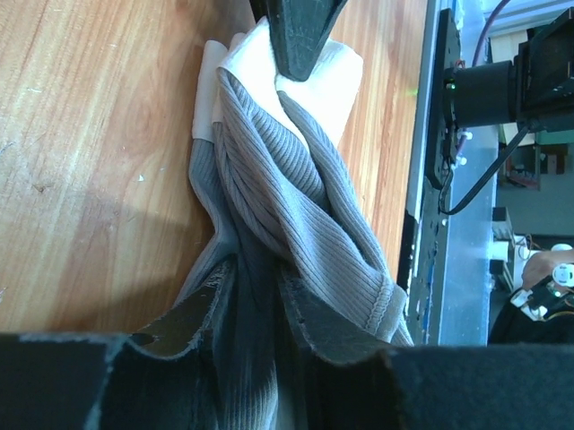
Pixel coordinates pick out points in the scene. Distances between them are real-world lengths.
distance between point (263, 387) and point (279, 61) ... 11.5 cm
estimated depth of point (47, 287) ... 9.5 cm
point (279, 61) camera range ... 14.3 cm
